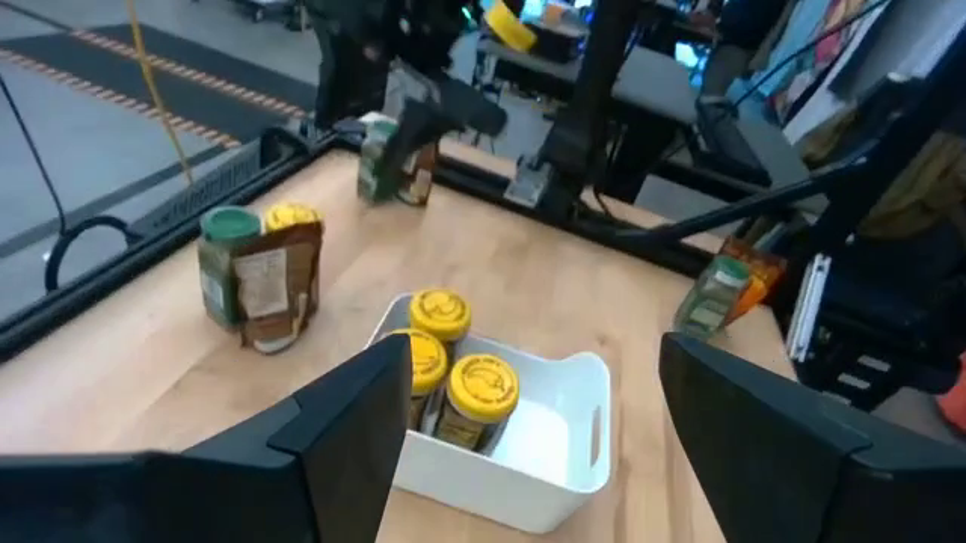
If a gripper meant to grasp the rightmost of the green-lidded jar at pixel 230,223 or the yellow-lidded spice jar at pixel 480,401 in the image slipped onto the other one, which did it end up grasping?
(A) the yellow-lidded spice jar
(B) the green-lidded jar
(B)
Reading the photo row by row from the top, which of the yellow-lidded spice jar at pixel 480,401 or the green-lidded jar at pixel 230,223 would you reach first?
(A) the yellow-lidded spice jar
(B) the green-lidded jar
(B)
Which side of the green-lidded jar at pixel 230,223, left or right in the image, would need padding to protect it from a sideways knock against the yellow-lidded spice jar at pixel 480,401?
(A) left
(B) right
(B)
